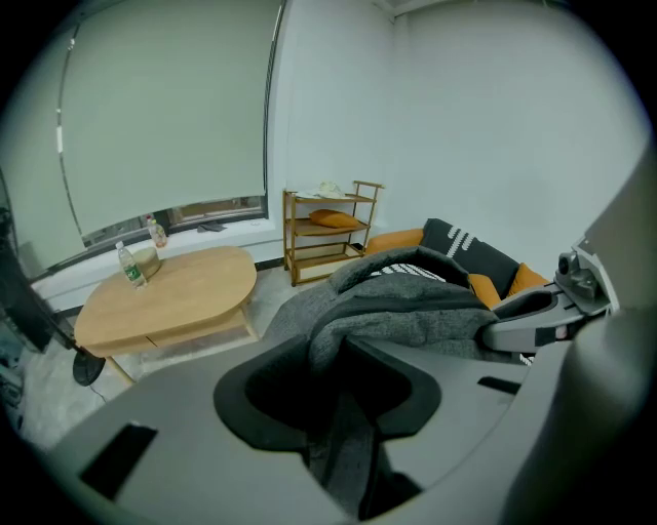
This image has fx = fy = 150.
Between pixel (235, 318) and pixel (402, 145), what's closest to the camera? Answer: Pixel (235, 318).
Depth estimate for pixel (374, 151), please. A rough figure will do. Answer: 145 cm.
distance from pixel (235, 318) to pixel (304, 276)? A rough figure will do. Answer: 86 cm.
Is pixel (221, 234) set back farther from the camera than pixel (201, 326)? Answer yes or no. Answer: Yes.
Under 74 cm from the camera, pixel (304, 276)? Answer yes or no. Answer: No.
Straight-line distance, pixel (374, 151) to pixel (221, 234)? A rough figure will do. Answer: 174 cm.
camera to pixel (311, 142) distance pls
A rough figure will do. Answer: 113 cm.
Distance between pixel (402, 145) and pixel (201, 326) please
A rough figure will do. Answer: 211 cm.
